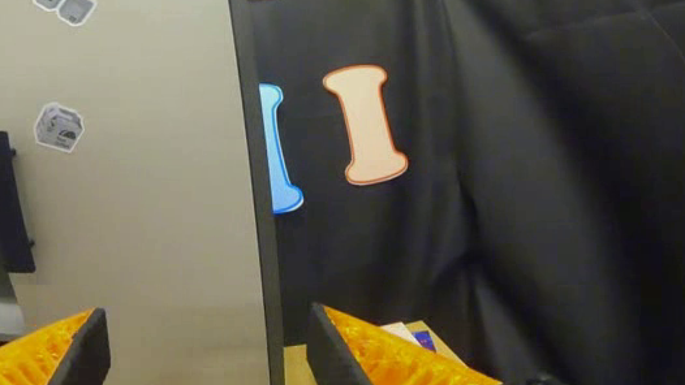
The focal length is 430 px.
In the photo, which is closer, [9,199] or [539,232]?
[9,199]

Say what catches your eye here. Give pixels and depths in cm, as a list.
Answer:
- tall pale cabinet [99,90]: 28.8 cm

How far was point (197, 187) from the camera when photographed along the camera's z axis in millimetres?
344

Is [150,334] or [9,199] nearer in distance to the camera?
[9,199]

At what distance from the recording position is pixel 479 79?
3.115 ft

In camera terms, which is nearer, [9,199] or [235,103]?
[9,199]

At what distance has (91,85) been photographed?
28.4cm

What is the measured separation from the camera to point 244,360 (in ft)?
1.326

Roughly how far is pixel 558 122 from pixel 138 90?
2.514 feet

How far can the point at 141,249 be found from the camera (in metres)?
0.332

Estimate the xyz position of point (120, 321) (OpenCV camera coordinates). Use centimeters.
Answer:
(-19.9, 14.9, 33.8)

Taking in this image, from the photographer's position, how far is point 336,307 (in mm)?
1008

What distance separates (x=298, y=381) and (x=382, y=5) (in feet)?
3.427

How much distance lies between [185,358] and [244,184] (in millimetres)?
216

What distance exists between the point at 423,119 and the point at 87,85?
89.9cm

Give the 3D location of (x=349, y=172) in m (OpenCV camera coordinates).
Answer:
(0.018, -0.053, 0.986)

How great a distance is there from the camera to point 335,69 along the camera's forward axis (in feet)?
3.187

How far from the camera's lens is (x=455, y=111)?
1.052 metres
